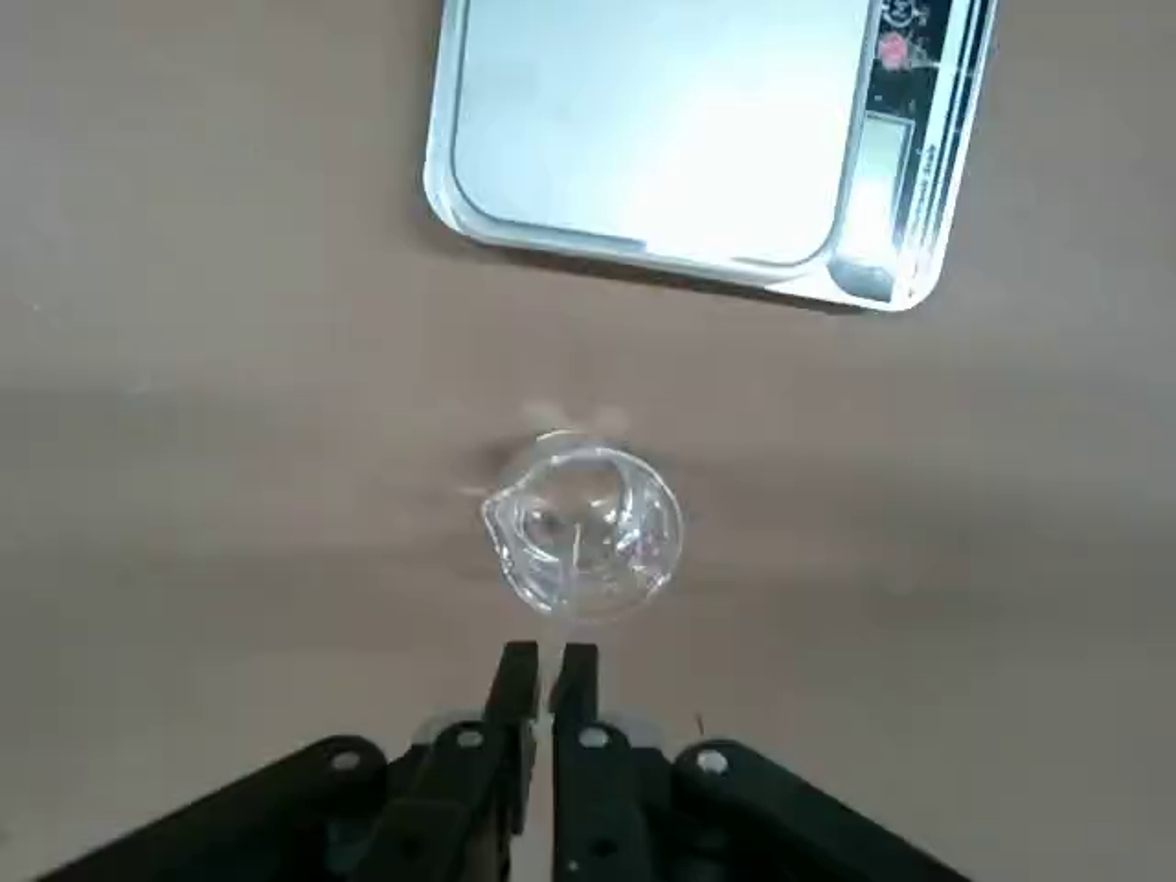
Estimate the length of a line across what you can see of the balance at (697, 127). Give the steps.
Real span ≈ 20.3 cm
Endpoints: (433, 97), (966, 159)
Span in the image = √((966 - 433)² + (159 - 97)²) = 537 px
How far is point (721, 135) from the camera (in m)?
0.248
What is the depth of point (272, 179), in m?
0.263
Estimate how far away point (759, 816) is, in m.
0.090
